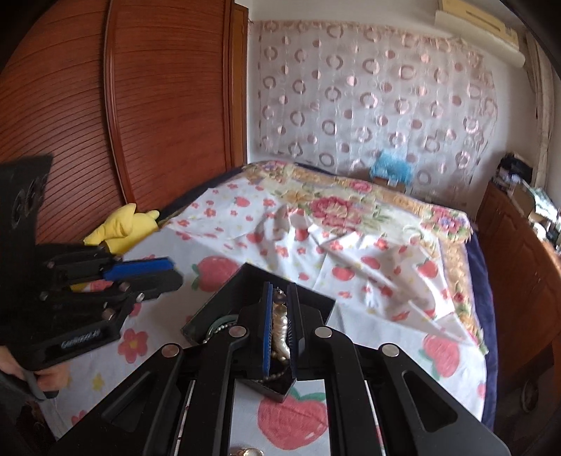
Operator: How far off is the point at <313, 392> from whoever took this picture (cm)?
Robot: 19.5 cm
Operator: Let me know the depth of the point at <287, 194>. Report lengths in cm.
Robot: 113.0 cm
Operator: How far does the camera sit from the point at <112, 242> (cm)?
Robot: 50.7 cm
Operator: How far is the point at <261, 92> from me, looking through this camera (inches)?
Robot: 70.5 in
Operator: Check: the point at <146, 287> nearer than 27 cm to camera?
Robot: yes
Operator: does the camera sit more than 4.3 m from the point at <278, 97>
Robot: no
